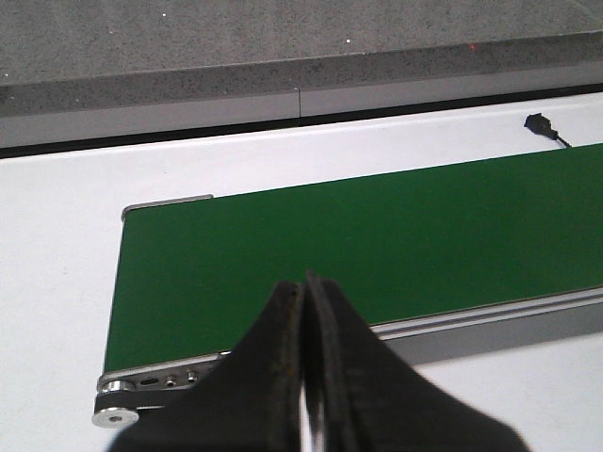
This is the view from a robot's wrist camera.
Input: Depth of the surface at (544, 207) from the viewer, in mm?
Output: Around 393 millimetres.
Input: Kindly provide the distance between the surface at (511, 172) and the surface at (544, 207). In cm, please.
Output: Around 4.7 centimetres.
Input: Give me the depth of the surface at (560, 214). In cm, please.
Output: Around 38.7 centimetres.
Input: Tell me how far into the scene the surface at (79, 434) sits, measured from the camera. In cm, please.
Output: Around 34.1 centimetres.
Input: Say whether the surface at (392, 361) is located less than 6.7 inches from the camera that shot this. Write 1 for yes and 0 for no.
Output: 1
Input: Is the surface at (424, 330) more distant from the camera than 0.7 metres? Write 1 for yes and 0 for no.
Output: 0
